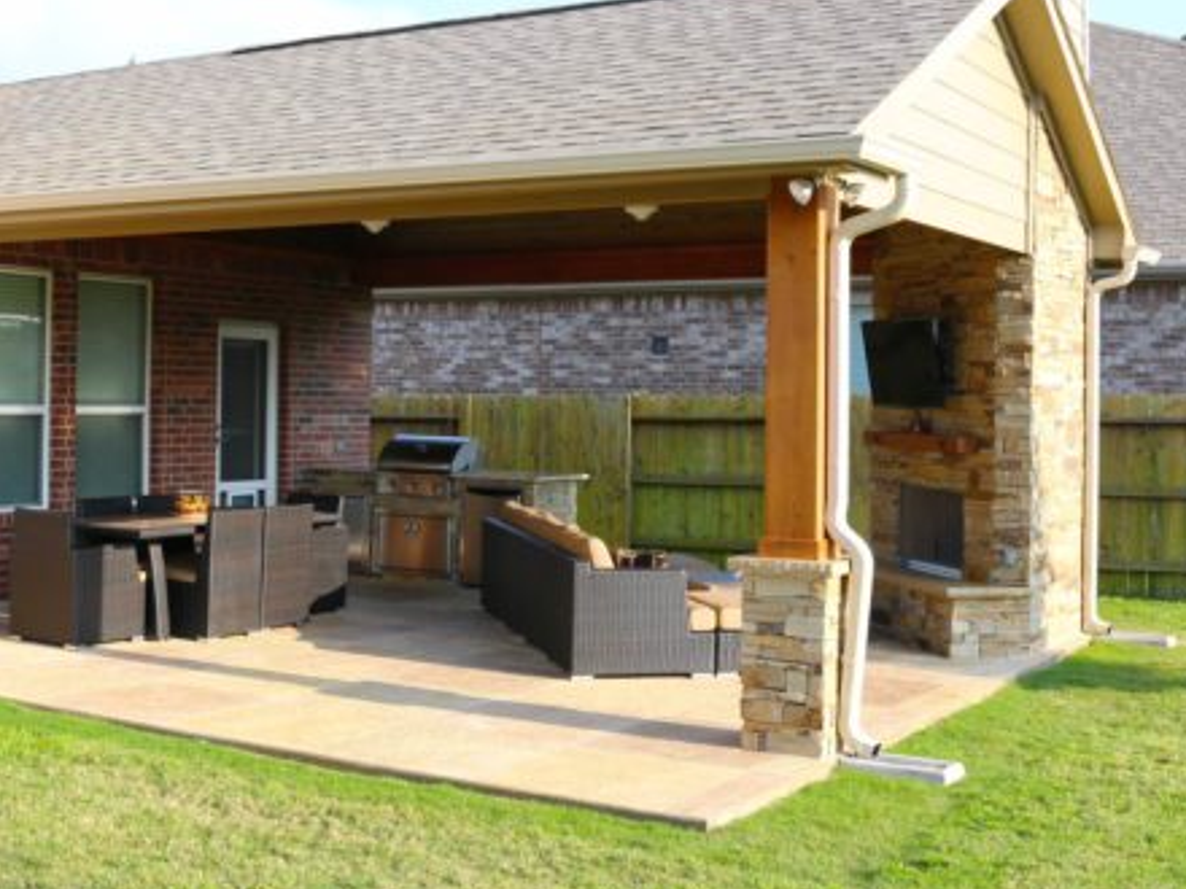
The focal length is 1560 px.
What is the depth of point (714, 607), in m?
9.37
